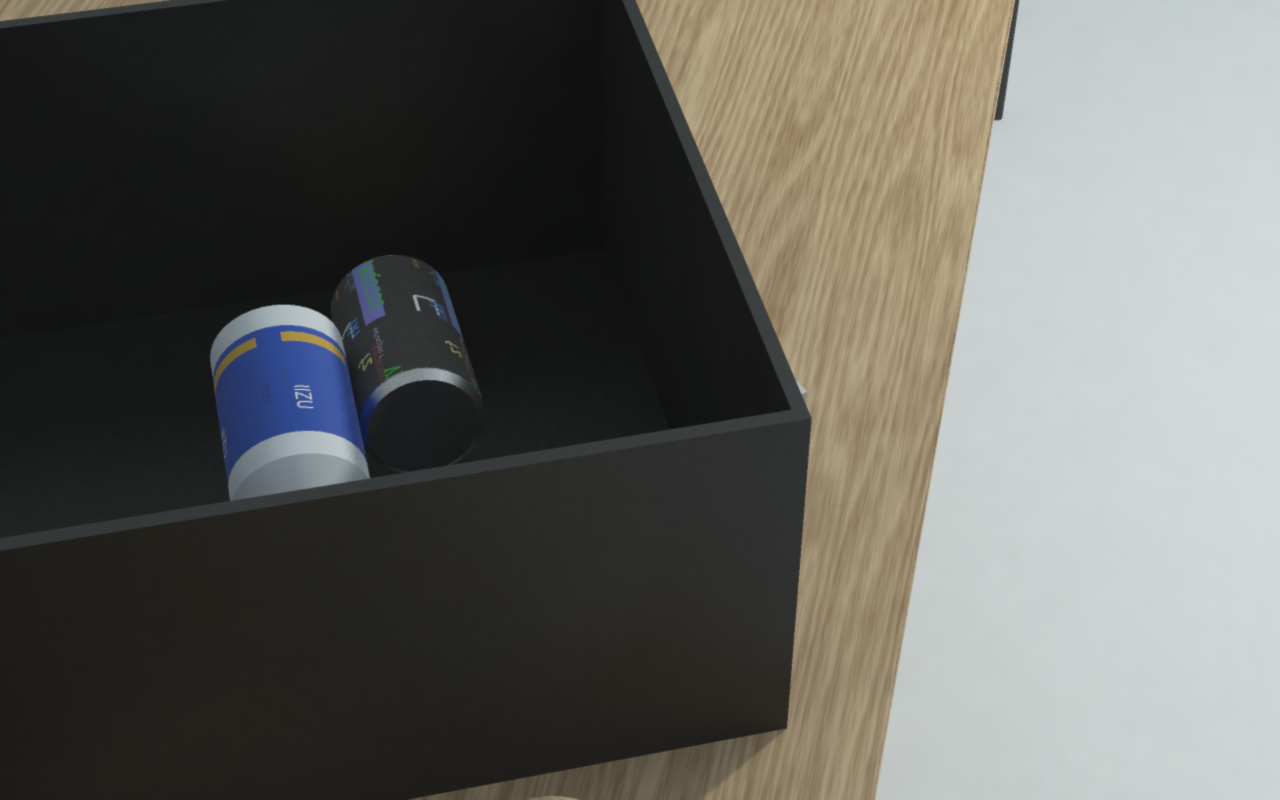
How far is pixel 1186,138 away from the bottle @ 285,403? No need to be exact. Around 2.0 m.
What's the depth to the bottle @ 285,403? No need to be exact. Somewhere near 1.1 m.
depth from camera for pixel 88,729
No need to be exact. Looks like 1.0 m.
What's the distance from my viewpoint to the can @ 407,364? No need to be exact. Roughly 1.1 m.
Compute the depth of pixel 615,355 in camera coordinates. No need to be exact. The depth is 1.3 m.
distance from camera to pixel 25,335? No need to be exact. Estimated at 1.3 m.
